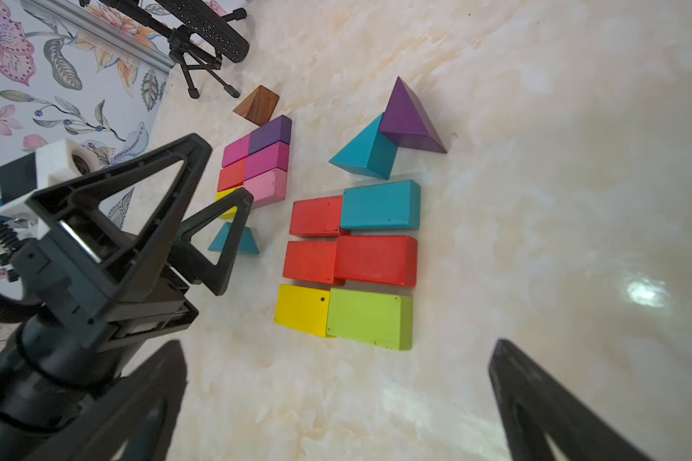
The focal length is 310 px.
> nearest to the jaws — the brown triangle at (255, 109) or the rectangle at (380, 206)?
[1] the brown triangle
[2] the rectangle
2
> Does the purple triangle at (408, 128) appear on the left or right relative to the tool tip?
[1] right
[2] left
1
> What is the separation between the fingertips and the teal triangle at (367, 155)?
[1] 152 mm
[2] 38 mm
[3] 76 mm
1
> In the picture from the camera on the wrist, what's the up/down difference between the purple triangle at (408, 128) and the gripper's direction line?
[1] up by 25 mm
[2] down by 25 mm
1
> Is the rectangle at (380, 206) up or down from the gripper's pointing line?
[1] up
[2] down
2
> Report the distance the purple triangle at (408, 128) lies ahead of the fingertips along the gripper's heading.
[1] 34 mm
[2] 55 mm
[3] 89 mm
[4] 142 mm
4
